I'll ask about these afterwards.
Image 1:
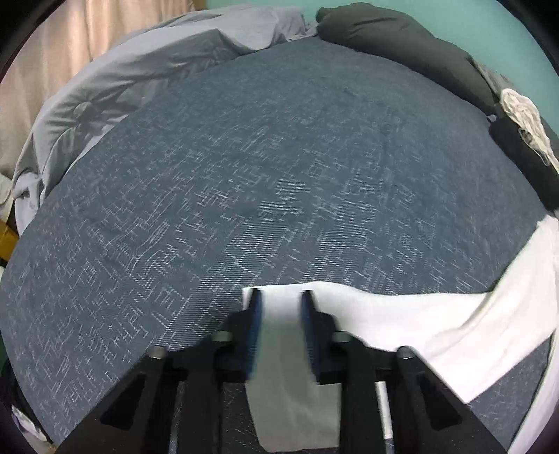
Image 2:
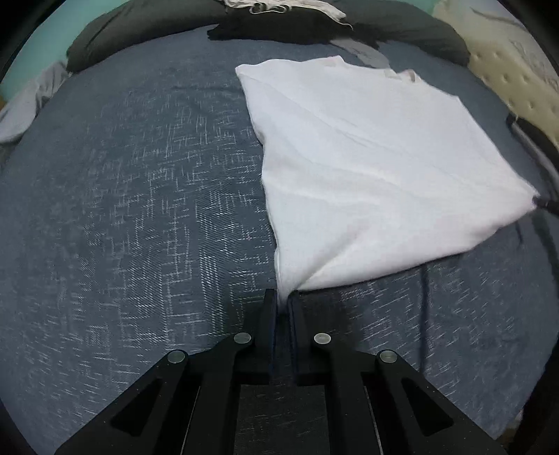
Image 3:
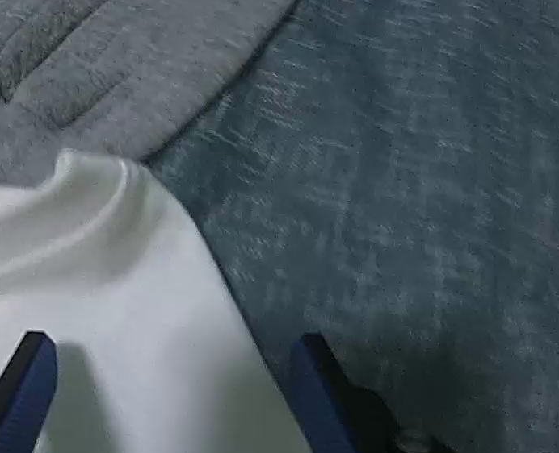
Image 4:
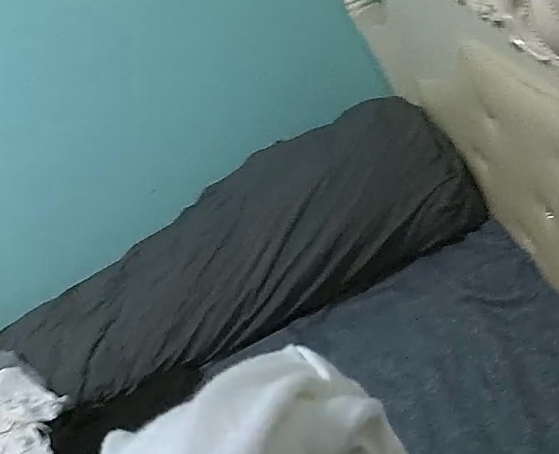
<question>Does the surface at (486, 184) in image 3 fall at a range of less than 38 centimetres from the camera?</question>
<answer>Yes.</answer>
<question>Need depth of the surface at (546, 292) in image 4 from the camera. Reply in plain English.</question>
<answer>Around 59.3 centimetres.</answer>
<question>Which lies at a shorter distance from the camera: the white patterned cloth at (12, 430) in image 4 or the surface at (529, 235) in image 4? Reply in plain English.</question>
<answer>It's the surface at (529, 235) in image 4.</answer>
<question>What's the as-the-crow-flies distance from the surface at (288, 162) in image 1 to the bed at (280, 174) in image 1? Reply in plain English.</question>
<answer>Around 1.8 centimetres.</answer>
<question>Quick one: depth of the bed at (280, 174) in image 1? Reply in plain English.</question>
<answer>Close to 17.3 centimetres.</answer>
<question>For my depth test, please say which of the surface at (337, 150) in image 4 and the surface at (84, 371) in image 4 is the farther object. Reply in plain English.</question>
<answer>The surface at (84, 371) in image 4 is the more distant one.</answer>
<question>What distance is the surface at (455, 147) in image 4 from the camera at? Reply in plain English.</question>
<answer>The camera is 79.1 centimetres from the surface at (455, 147) in image 4.</answer>
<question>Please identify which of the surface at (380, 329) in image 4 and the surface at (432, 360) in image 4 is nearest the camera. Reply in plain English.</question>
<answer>The surface at (432, 360) in image 4, I think.</answer>
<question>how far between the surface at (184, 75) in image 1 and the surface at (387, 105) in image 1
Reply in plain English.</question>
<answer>It's about 38.7 centimetres.</answer>
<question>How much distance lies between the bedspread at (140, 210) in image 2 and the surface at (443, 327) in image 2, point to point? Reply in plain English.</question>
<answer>Somewhere around 24.0 centimetres.</answer>
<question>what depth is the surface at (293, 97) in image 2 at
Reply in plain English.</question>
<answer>It's 18.4 centimetres away.</answer>
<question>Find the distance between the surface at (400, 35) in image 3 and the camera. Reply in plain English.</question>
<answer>Depth: 20.2 centimetres.</answer>
